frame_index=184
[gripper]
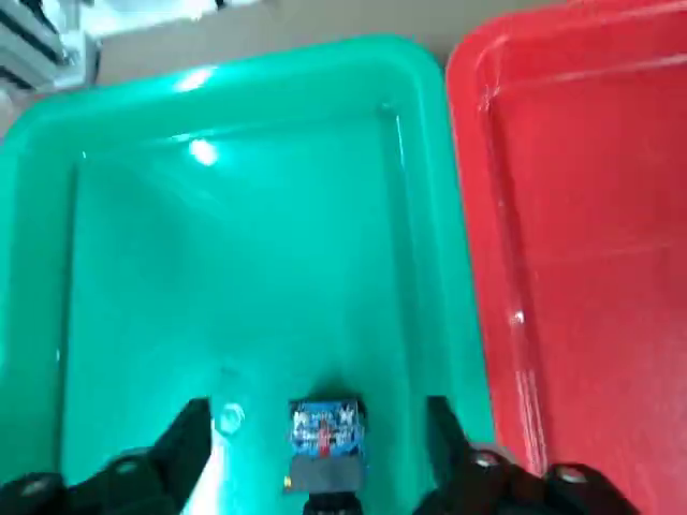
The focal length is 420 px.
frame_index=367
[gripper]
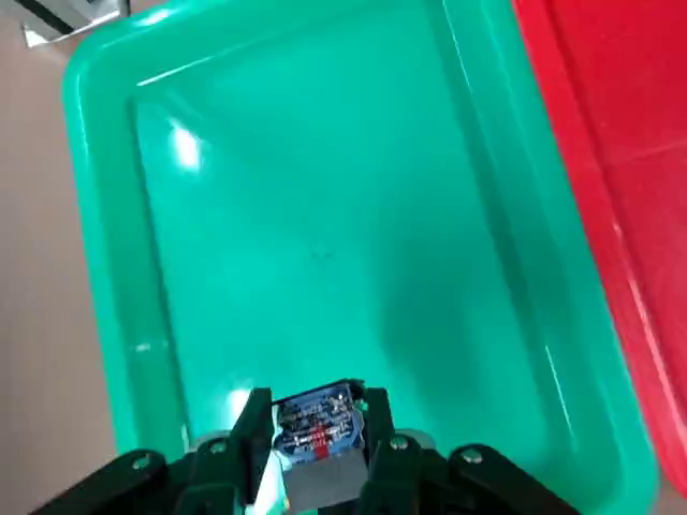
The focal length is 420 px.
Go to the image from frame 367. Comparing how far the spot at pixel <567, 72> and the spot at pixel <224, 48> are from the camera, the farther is the spot at pixel <224, 48>.
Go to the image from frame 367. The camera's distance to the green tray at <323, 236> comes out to twenty-five centimetres.
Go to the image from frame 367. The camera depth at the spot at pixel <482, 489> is nine centimetres.
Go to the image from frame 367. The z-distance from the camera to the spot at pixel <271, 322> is twenty-five centimetres.
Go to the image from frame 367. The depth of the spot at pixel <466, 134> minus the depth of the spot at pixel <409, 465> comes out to fourteen centimetres.
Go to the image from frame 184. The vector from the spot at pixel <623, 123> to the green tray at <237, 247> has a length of twenty-two centimetres.
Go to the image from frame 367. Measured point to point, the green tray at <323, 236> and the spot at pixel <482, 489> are seventeen centimetres apart.
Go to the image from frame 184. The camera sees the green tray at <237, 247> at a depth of twenty-four centimetres.
